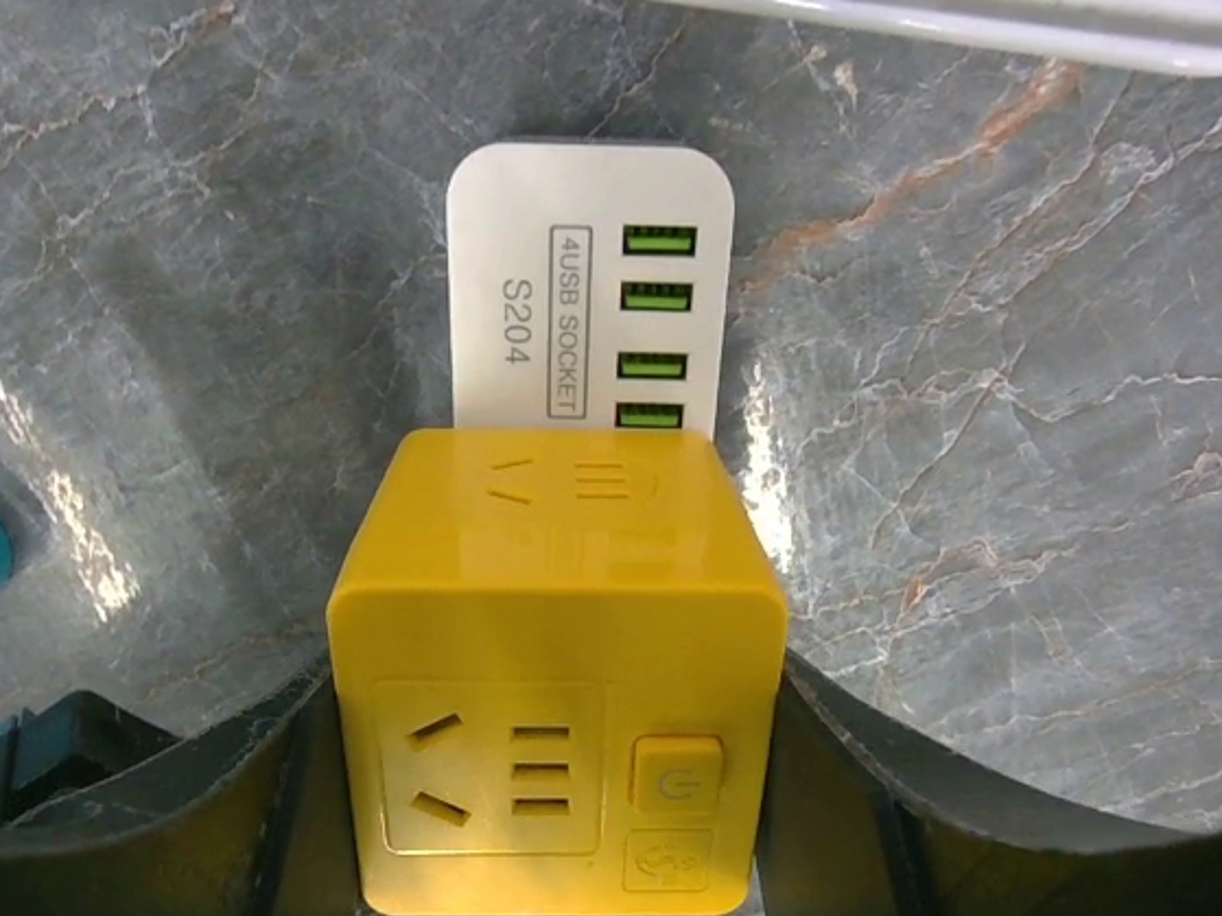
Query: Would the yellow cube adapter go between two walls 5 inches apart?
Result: yep
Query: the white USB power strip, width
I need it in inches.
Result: around 2 inches
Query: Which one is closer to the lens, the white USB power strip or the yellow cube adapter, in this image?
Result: the yellow cube adapter
